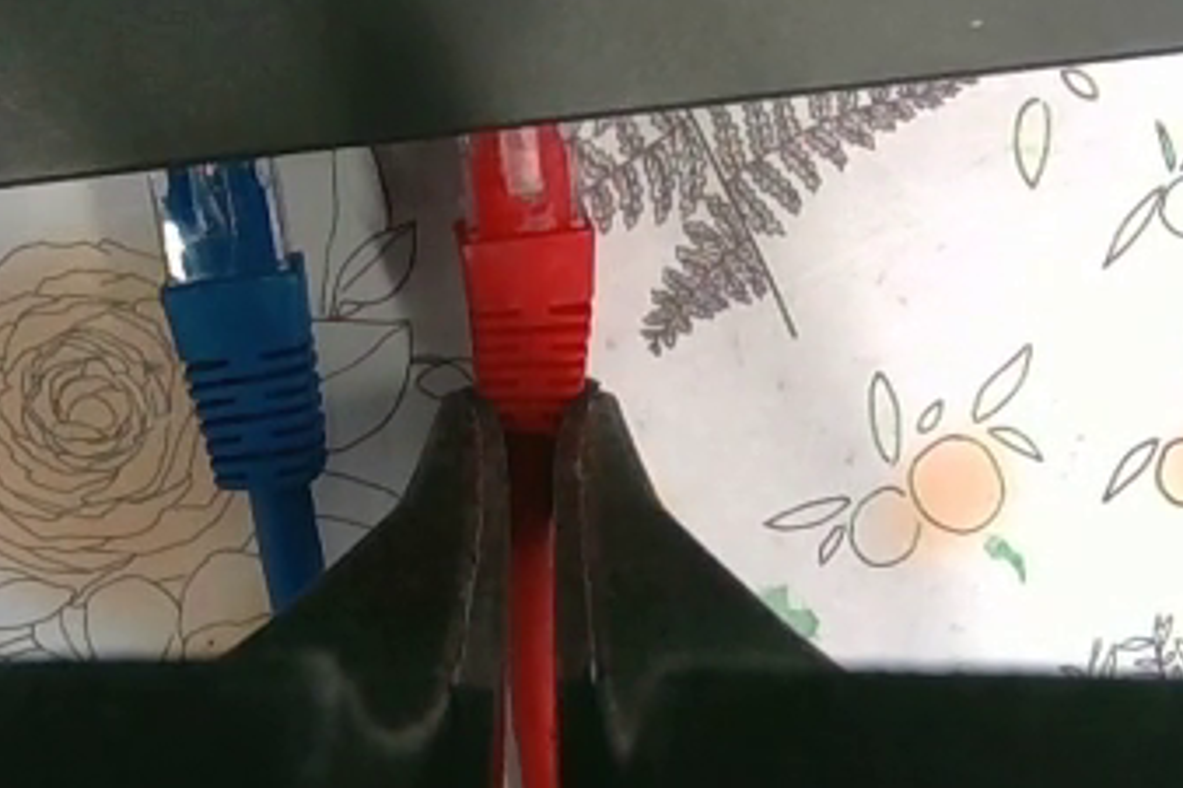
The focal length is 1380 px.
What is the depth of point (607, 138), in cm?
14.8
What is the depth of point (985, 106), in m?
0.153
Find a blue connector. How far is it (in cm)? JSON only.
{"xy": [236, 299], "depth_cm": 13.3}
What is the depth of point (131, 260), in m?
0.145
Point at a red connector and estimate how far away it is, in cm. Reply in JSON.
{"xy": [530, 246], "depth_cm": 13.4}
